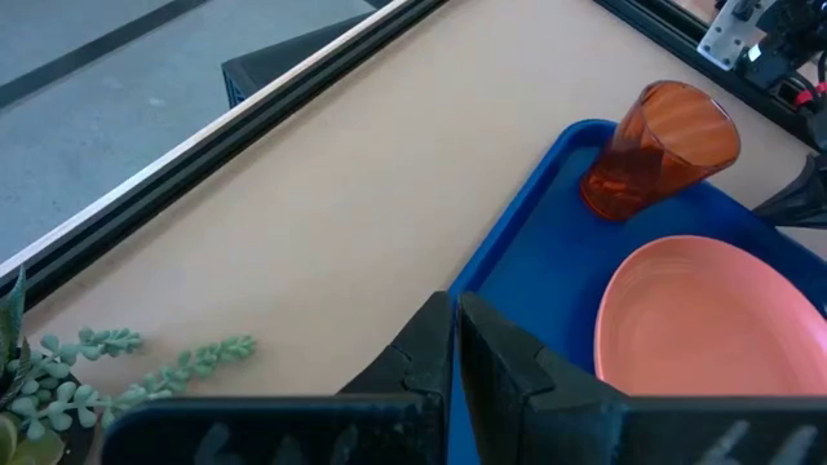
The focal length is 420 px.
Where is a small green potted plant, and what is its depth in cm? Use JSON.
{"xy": [53, 407], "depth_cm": 26.2}
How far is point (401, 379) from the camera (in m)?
0.06
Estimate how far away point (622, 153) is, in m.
0.41
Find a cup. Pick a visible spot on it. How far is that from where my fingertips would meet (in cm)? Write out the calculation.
Where the fingertips would meet: pixel (456, 311), depth ~ 11.0 cm
Cup: pixel (673, 144), depth ~ 40.8 cm
Ahead = object depth - fingertip depth = 40.8 - 11.0 = 29.8 cm
Right of the fingertips ~ 24.2 cm
Down from the fingertips ~ -11.2 cm
Distance = sqrt(ahead**2 + right**2 + down**2) = sqrt(29.8**2 + 24.2**2 + (-11.2)**2) = 40.0 cm
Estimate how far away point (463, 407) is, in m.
0.36
